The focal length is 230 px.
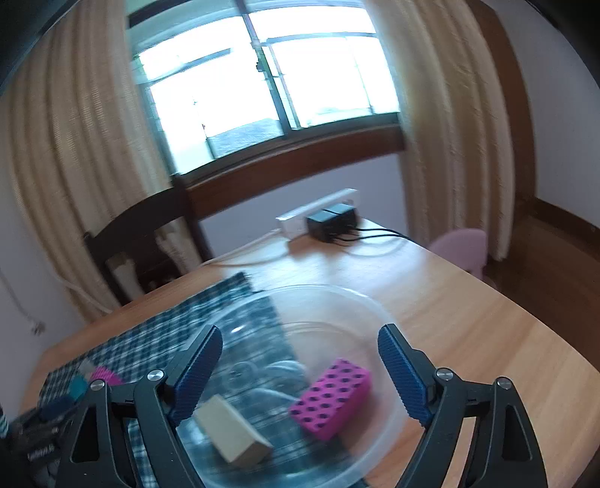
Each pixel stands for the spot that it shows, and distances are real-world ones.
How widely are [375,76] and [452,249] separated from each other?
0.84 meters

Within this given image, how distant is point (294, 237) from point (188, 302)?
9.35 inches

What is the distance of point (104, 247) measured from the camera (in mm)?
520

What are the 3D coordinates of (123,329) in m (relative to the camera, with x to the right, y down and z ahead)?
(-0.370, 0.135, 0.363)

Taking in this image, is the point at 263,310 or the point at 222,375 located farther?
the point at 263,310

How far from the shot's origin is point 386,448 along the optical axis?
9.6cm

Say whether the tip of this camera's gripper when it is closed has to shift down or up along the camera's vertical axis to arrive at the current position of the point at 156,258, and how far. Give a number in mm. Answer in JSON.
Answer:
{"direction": "up", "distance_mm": 54}

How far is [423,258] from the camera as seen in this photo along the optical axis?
29.0 centimetres

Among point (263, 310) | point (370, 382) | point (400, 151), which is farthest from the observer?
point (400, 151)

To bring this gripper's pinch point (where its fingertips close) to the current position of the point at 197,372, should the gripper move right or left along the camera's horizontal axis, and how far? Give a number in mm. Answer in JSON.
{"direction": "left", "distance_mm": 44}

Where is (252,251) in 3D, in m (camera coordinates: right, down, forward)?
(-0.104, -0.027, 0.482)

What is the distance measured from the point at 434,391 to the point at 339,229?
0.36 m

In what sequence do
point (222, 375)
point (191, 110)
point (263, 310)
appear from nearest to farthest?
point (222, 375)
point (263, 310)
point (191, 110)

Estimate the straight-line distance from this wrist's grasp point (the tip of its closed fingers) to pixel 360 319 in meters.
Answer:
0.10

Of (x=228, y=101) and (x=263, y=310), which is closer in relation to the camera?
(x=263, y=310)

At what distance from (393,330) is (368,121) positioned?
1006 mm

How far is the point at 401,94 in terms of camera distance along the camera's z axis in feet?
2.04

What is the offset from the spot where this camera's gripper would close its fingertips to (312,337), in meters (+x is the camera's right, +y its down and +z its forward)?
(0.011, 0.040, 0.106)

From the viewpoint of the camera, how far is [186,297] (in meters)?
0.40

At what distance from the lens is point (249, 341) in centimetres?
25.4

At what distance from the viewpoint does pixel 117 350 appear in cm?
30.2

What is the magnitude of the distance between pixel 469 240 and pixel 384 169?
435mm

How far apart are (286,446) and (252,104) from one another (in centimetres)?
97.8

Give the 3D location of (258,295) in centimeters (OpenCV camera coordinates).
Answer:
(-5.5, 4.0, 29.2)

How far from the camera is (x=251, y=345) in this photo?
0.812ft

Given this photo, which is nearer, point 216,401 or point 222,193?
point 216,401

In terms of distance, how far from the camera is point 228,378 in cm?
21.2
